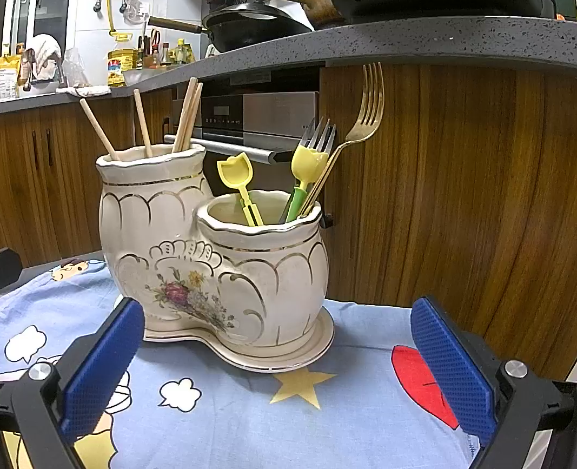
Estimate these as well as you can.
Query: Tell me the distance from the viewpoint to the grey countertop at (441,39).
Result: 10.8 in
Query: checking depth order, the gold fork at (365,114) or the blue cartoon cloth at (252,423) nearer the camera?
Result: the blue cartoon cloth
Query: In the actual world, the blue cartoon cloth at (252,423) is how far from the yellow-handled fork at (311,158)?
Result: 7.2 in
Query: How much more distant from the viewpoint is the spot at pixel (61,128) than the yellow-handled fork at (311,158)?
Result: 31.9 in
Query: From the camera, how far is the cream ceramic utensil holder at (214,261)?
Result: 7.7 in
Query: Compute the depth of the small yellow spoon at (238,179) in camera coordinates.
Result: 9.5 in
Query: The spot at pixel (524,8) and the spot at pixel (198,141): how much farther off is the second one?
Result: 18.3 in
